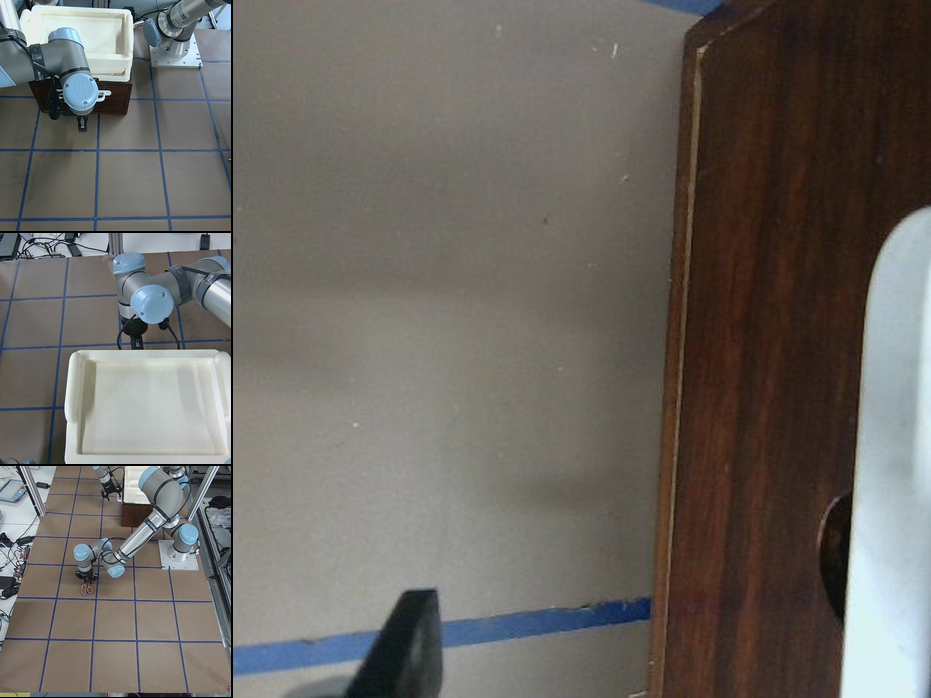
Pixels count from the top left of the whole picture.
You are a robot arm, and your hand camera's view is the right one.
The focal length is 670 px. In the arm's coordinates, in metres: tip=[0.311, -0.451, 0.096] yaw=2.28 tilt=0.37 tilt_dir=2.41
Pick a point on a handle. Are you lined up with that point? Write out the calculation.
Handle: at (903, 438)
Where the gripper would land: (531, 496)
Error right in the image ≈ 0.023 m
Error up in the image ≈ 0.046 m
Image right, in the arm's axes = (cos(yaw), sin(yaw)) = (cos(2.28), sin(2.28)) = (-0.651, 0.759)
Image up, in the arm's axes = (-sin(yaw), cos(yaw)) = (-0.759, -0.651)
Move = error right · image right + error up · image up = 0.023 · (-0.651, 0.759) + 0.046 · (-0.759, -0.651) = (-0.050, -0.012) m
New position = tip + move = (0.311, -0.451) + (-0.050, -0.012) = (0.261, -0.463) m
Length of the move = √((-0.050)² + (-0.012)²) = 0.051 m
Lined up (within 0.02 m)? 0.051 ≥ 0.02, so no
